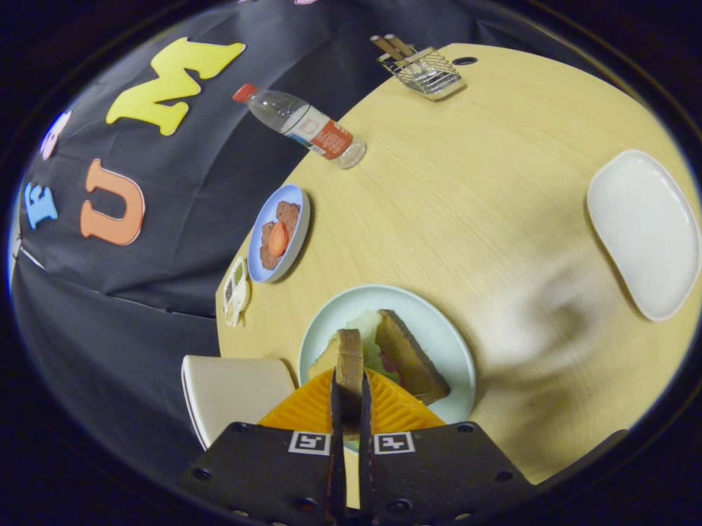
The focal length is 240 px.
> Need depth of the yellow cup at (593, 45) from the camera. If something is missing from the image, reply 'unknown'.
unknown
> Give the pixel coordinates of a wooden table. If something is missing from the image, reply 'unknown'.
(466, 197)
> For the plastic bottle and the spot at pixel (333, 157), whose distance to the camera is larger? If something is missing from the image, reply 'unknown'.
That's the spot at pixel (333, 157).
